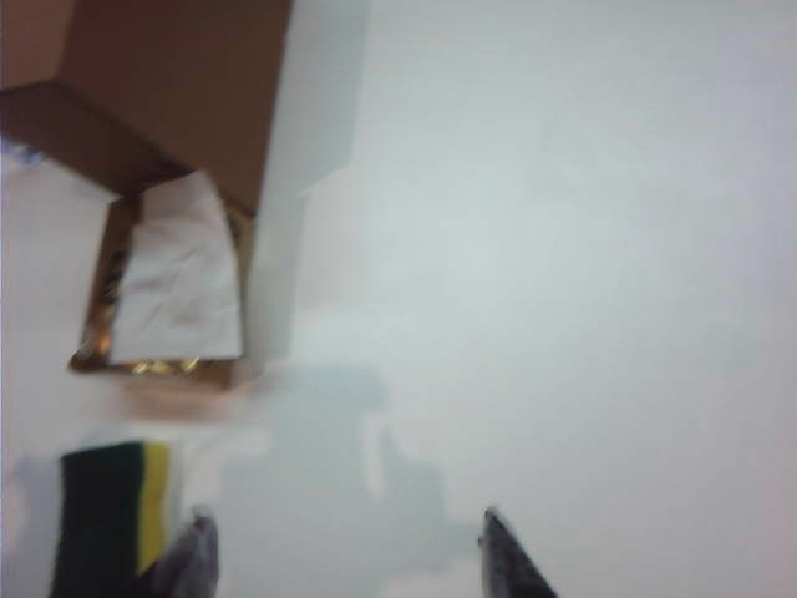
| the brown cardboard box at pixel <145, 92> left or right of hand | left |
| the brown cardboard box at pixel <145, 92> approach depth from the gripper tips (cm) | 29.9 |
